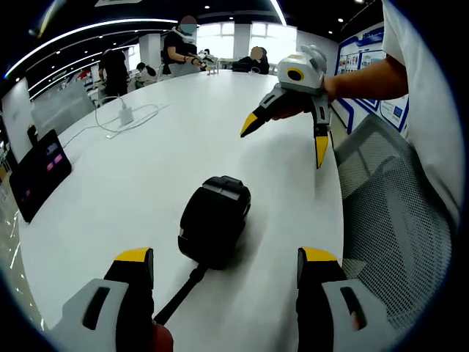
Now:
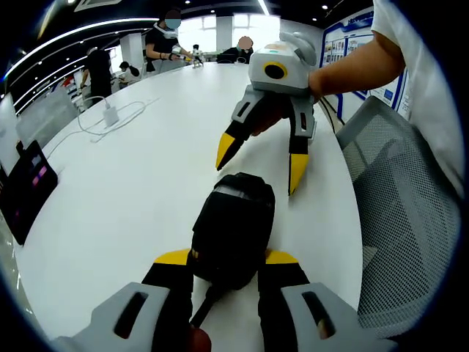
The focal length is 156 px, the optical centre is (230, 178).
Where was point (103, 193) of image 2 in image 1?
[115, 184]
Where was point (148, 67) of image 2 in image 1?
[164, 69]
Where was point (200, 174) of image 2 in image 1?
[202, 176]
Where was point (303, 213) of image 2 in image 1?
[288, 219]
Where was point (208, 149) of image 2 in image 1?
[212, 156]
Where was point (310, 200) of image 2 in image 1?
[297, 208]
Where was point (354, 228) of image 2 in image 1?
[337, 238]
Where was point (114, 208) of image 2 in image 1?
[124, 198]
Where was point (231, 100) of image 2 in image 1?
[240, 111]
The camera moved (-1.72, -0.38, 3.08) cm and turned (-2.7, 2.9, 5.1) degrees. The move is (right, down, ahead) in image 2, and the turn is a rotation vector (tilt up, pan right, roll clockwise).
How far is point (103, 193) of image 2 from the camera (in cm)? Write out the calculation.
In image 1: (115, 184)
Lens distortion: too large to triangulate
Estimated depth ≈ 19.1 cm
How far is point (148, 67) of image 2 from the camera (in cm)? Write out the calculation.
In image 1: (164, 69)
Lens distortion: too large to triangulate
Estimated depth ≈ 106.3 cm
